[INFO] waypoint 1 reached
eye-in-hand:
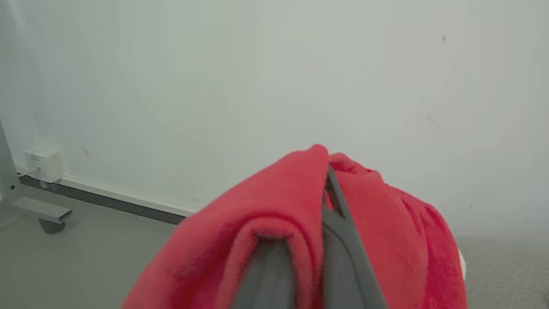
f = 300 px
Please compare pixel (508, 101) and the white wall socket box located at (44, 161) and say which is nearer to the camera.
The nearer one is pixel (508, 101).

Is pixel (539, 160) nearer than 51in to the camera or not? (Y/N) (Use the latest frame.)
Y.

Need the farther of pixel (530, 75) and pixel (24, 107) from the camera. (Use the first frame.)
Looks like pixel (24, 107).

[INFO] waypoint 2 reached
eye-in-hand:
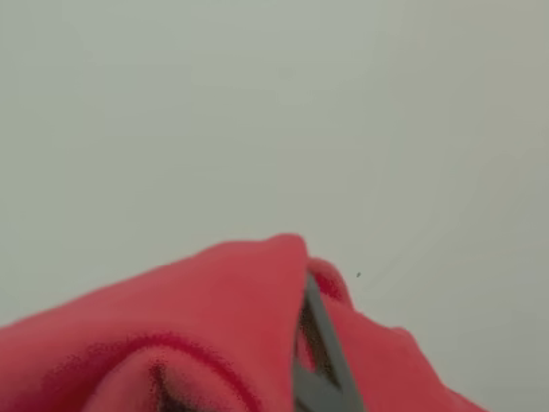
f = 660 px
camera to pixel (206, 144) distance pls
Estimated at 20.0in.

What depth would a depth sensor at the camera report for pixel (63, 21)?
Approximately 17.6in.

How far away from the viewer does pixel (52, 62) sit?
Somewhere near 17.7in.

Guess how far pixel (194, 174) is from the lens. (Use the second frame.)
About 20.0in.

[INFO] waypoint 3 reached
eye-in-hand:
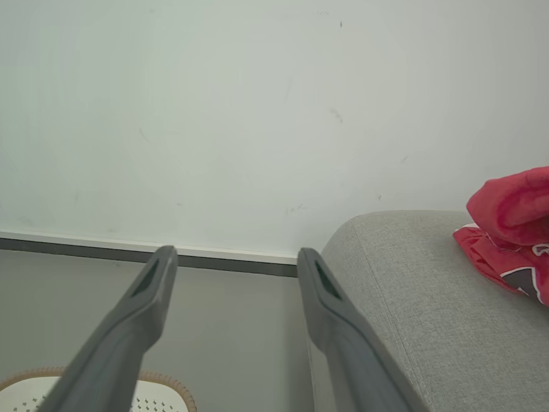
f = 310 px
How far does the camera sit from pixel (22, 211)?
About 31.0in from the camera.

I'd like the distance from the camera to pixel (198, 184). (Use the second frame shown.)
I'd say 20.1in.

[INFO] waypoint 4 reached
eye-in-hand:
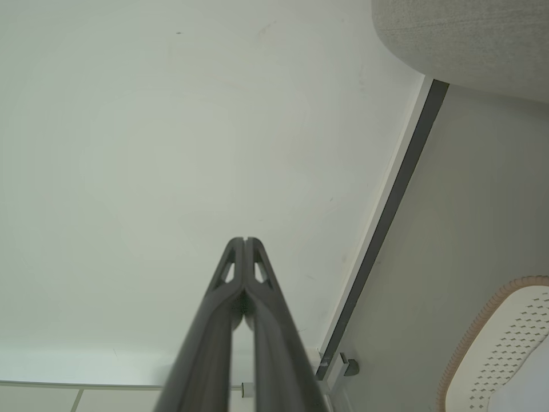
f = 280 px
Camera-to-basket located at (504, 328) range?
About 15.3in.

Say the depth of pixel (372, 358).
34.2in, roughly.

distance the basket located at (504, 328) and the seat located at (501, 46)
I get 14.5in.

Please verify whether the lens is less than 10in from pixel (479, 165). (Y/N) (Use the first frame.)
N.

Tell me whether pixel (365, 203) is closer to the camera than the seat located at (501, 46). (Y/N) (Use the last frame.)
N.

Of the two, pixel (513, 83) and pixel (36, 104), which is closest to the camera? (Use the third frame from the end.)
Looks like pixel (36, 104).

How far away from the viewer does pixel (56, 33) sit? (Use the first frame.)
31.8in.

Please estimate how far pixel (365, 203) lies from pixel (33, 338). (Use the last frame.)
They're about 48.1in apart.

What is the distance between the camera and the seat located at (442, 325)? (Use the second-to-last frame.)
That's 11.2in.

